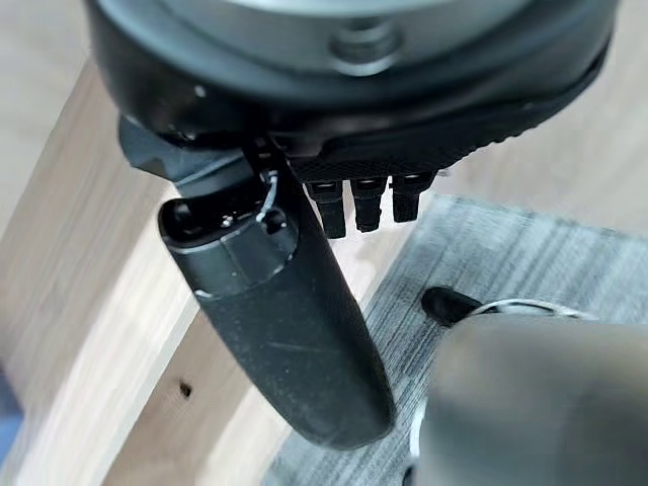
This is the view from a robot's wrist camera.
Need depth of point (558, 437) from the camera.
4.7 inches
Who's closer to the camera, point (350, 425) or point (537, 470)?
point (350, 425)
ok so point (469, 186) and point (194, 267), which one is further away from the camera in this shot
point (469, 186)
Can you tell if point (420, 163) is closer to the camera than point (312, 19)?
no
How much distance lies between point (312, 19) and point (350, 425), point to point?
3.5 inches
Next, the distance between point (469, 186) and point (420, 163).
20.9 inches
I'd like to know the distance between point (194, 267) and point (537, 470).
6.0 inches
